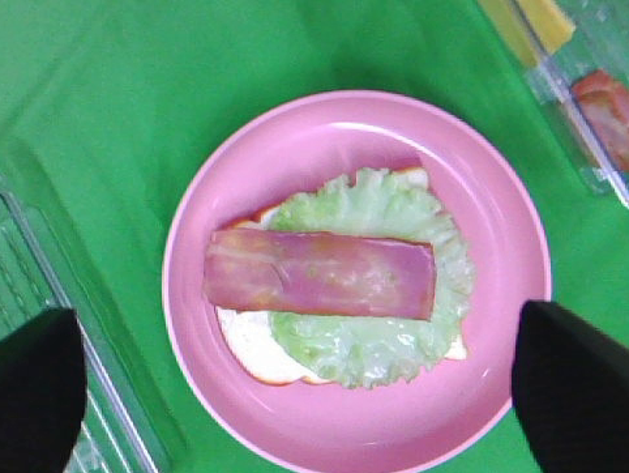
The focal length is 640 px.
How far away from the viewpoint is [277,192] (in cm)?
37.2

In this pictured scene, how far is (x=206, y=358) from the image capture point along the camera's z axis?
0.364 meters

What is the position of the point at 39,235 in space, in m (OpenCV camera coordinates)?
(-0.161, -0.001, 0.376)

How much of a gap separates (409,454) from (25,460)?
29.6cm

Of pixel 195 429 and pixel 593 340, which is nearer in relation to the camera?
pixel 593 340

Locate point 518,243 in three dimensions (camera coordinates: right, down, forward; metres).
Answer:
(0.114, 0.004, 0.367)

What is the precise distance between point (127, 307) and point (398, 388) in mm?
164

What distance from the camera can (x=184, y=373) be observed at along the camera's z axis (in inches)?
13.78

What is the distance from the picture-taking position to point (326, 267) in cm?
34.9

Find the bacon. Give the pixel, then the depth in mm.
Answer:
(320, 275), 350 mm

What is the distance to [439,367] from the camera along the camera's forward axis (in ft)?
1.248

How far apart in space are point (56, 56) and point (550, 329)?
348 millimetres

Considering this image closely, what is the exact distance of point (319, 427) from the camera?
373mm

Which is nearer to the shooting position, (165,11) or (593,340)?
(593,340)

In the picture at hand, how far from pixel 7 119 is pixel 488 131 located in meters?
0.285

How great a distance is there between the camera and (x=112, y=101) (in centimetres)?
37.5

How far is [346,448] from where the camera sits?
370 millimetres

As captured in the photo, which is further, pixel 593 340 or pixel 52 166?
pixel 52 166
